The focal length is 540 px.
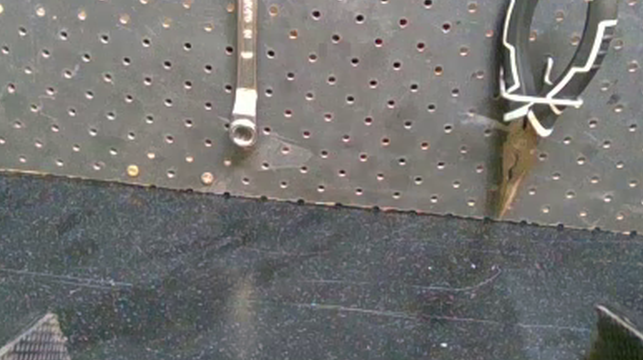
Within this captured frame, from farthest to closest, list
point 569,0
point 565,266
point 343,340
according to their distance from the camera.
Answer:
point 565,266
point 569,0
point 343,340

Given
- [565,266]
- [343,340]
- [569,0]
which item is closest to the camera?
[343,340]

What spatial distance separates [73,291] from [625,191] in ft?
1.16

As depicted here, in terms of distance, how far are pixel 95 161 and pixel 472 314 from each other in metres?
0.27

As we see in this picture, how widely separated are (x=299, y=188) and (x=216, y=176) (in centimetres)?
5.9

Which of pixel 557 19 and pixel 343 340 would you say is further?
pixel 557 19

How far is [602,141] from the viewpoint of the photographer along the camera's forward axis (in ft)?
1.14

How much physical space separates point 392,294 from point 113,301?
0.510 ft

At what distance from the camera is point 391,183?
372 millimetres

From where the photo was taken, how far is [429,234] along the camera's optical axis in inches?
14.34

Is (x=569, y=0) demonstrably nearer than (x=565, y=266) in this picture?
Yes

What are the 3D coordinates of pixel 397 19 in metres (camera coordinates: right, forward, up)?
(0.046, 0.317, 0.096)

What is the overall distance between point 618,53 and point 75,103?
34.6 centimetres

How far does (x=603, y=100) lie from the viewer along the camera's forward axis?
1.099ft

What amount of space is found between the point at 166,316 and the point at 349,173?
0.15m

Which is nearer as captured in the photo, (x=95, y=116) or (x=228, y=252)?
(x=228, y=252)

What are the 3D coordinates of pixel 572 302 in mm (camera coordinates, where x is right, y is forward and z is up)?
(148, 323, -72)

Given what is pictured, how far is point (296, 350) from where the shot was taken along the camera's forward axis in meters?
0.28

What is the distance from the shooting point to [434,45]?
0.32m

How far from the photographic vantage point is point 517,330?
0.30 m

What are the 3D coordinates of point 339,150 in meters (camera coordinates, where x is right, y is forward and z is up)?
(0.012, 0.362, 0.020)

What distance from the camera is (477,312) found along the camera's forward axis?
12.22 inches

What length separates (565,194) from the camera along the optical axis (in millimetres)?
369
